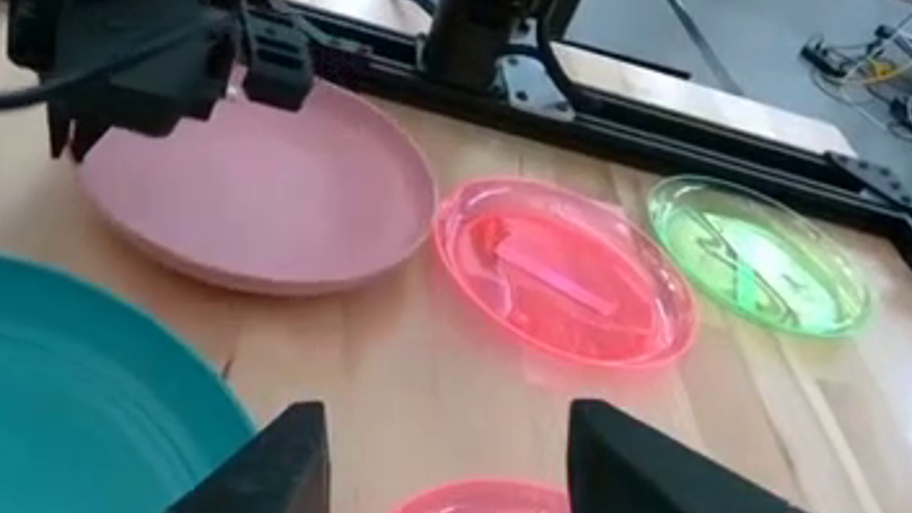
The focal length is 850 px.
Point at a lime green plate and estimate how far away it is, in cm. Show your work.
Position in the image: (750, 250)
Opposite edges: (648, 202), (868, 313)
Size in pixels = √((868 − 648)² + (313 − 202)²) = 246 px
Real size ≈ 16.1 cm
Depth = focal length × real size / size in pixels = 850 × 16.1 / 246 = 55.6 cm
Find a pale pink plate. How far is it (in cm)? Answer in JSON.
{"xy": [275, 200], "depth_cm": 46.8}
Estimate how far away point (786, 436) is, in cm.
44.3
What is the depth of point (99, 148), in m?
0.45
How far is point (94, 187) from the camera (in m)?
0.41
